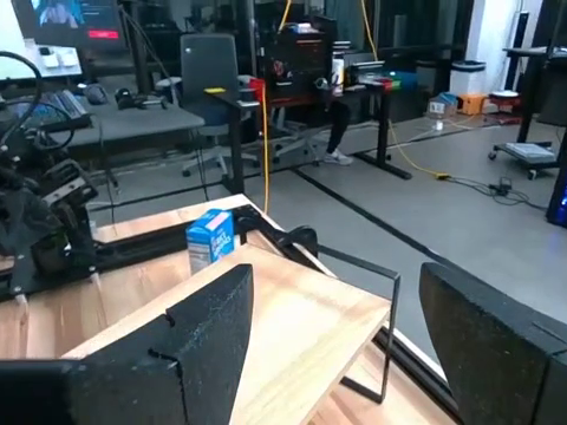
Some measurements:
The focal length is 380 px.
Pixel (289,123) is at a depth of 12ft.
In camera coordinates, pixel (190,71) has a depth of 10ft.
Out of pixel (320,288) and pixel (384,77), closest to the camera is pixel (320,288).
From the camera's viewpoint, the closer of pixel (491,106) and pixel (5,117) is pixel (5,117).
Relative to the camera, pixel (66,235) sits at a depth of 2ft.
